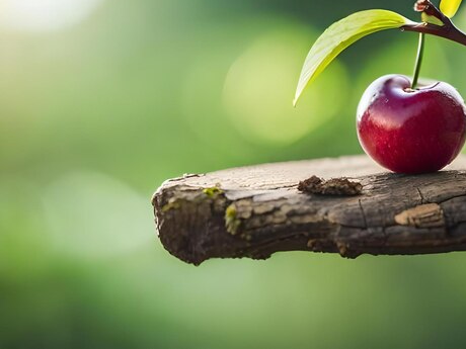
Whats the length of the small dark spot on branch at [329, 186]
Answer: 1.4 centimeters
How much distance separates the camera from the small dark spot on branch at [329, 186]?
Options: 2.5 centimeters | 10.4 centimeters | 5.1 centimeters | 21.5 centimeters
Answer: 21.5 centimeters
